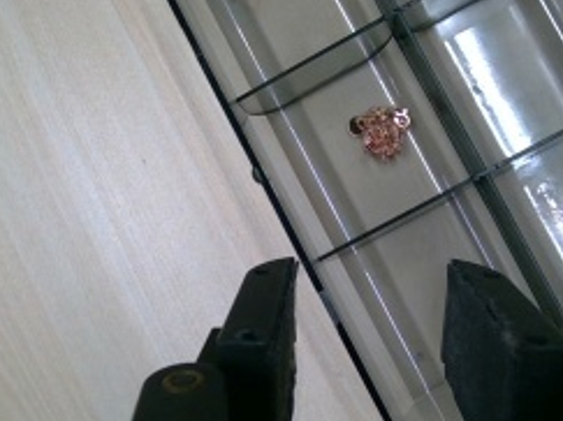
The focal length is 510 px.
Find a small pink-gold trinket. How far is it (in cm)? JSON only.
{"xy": [383, 128], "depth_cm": 18.2}
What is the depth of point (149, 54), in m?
0.195
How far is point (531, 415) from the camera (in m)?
0.069
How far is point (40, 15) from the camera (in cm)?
20.1
